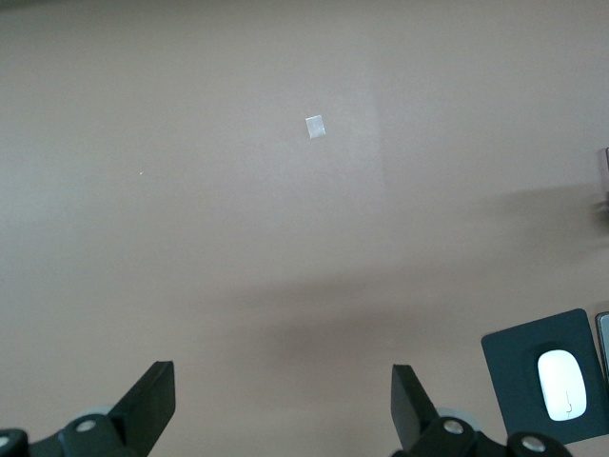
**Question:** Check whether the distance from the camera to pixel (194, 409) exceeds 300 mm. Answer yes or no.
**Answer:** Yes

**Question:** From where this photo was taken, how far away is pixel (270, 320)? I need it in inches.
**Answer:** 22.8 in

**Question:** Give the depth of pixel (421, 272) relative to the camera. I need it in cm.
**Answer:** 56.2 cm

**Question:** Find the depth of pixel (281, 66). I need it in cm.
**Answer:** 54.2 cm

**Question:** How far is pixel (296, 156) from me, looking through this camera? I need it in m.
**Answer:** 0.554 m

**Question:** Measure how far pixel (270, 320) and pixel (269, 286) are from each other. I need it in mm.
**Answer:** 55 mm

